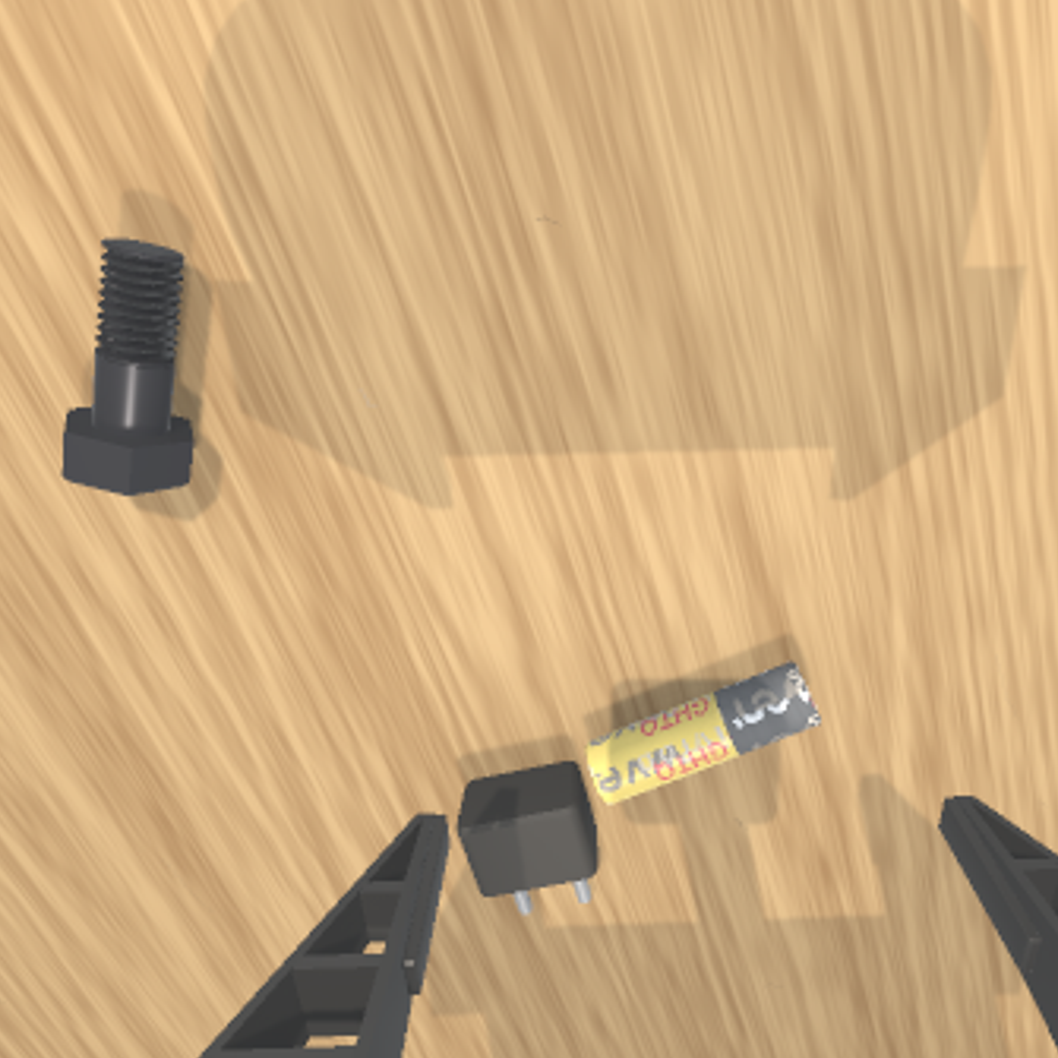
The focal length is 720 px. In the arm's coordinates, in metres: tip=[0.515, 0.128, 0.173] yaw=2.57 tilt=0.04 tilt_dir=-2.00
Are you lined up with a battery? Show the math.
Battery: at (702, 734)
Spot straight below the gripper: (657, 615)
Error right in the image ≈ 0.011 m
Error up in the image ≈ -0.028 m
Image right, in the arm's axes = (cos(yaw), sin(yaw)) = (cos(2.57), sin(2.57)) = (-0.841, 0.541)
Image up, in the arm's axes = (-sin(yaw), cos(yaw)) = (-0.541, -0.841)
Move = error right × image right + error up × image up = 0.011 × (-0.841, 0.541) + (-0.028) × (-0.541, -0.841) = (0.006, 0.029) m
New position = tip + move = (0.515, 0.128) + (0.006, 0.029) = (0.521, 0.157) m
Distance to move = √(0.006² + 0.029²) = 0.030 m
Lined up (within 0.02 m)? 0.030 ≥ 0.02, so no
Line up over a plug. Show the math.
Plug: at (529, 832)
Spot straight below the gripper: (657, 615)
Error right in the image ≈ -0.038 m
Error up in the image ≈ -0.055 m
Image right, in the arm's axes = (cos(yaw), sin(yaw)) = (cos(2.57), sin(2.57)) = (-0.841, 0.541)
Image up, in the arm's axes = (-sin(yaw), cos(yaw)) = (-0.541, -0.841)
Move = error right × image right + error up × image up = -0.038 × (-0.841, 0.541) + (-0.055) × (-0.541, -0.841) = (0.062, 0.026) m
New position = tip + move = (0.515, 0.128) + (0.062, 0.026) = (0.577, 0.154) m
Distance to move = √(0.062² + 0.026²) = 0.067 m
Lined up before the move (within 0.02 m)? 0.067 ≥ 0.02, so no
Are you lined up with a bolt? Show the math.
Bolt: at (134, 380)
Spot straight below the gripper: (657, 615)
Error right in the image ≈ -0.117 m
Error up in the image ≈ 0.075 m
Image right, in the arm's axes = (cos(yaw), sin(yaw)) = (cos(2.57), sin(2.57)) = (-0.841, 0.541)
Image up, in the arm's axes = (-sin(yaw), cos(yaw)) = (-0.541, -0.841)
Move = error right × image right + error up × image up = -0.117 × (-0.841, 0.541) + 0.075 × (-0.541, -0.841) = (0.058, -0.126) m
New position = tip + move = (0.515, 0.128) + (0.058, -0.126) = (0.573, 0.002) m
Distance to move = √(0.058² + (-0.126)²) = 0.139 m
Lined up (within 0.02 m)? 0.139 ≥ 0.02, so no
